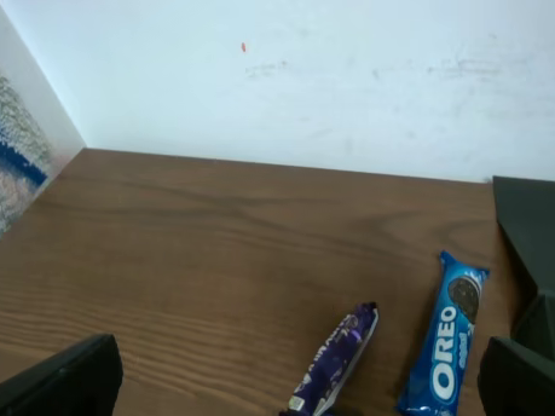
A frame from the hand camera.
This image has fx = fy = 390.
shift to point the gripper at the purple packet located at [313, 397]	1.6 centimetres right and 22.6 centimetres down
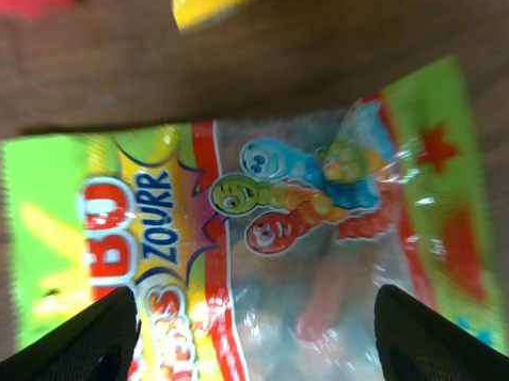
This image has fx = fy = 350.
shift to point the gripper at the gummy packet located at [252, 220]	0.0 centimetres right and 0.6 centimetres up
